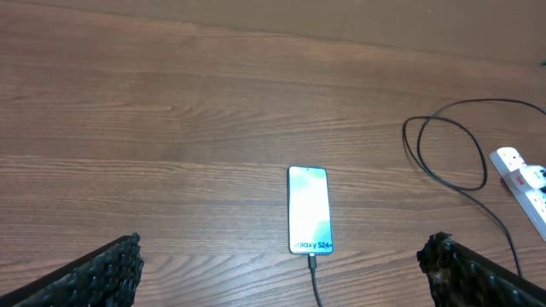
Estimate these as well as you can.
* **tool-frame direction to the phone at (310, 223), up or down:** Down.
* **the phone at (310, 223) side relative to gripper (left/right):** Right.
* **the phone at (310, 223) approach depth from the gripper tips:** 31 centimetres.
